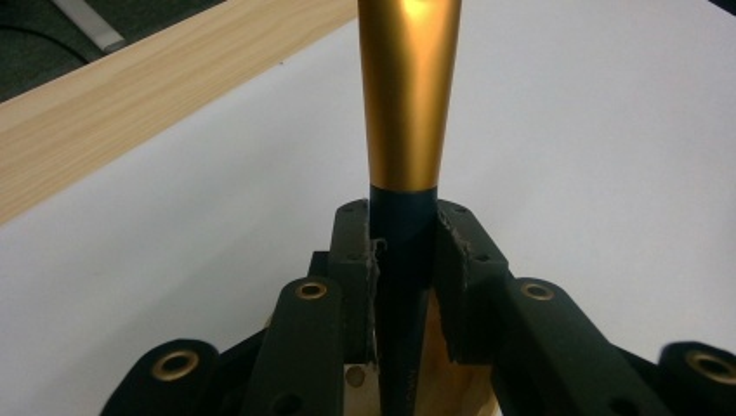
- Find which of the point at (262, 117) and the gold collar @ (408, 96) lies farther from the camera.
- I think the point at (262, 117).
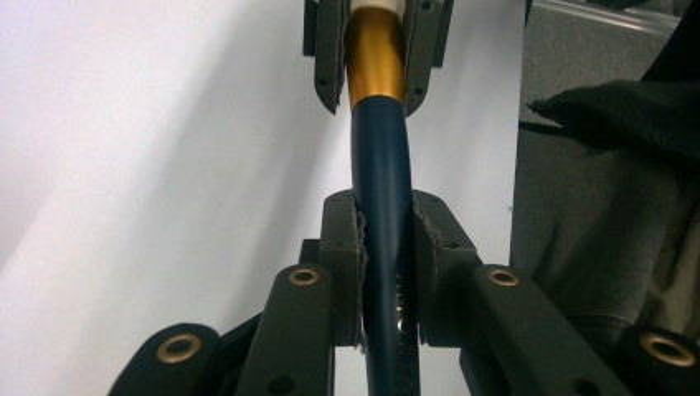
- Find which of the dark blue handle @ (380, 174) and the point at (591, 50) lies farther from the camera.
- I think the point at (591, 50).
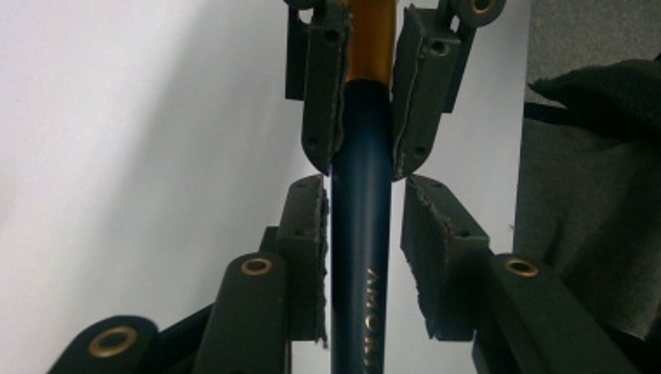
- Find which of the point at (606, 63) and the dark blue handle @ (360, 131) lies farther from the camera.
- I think the point at (606, 63).
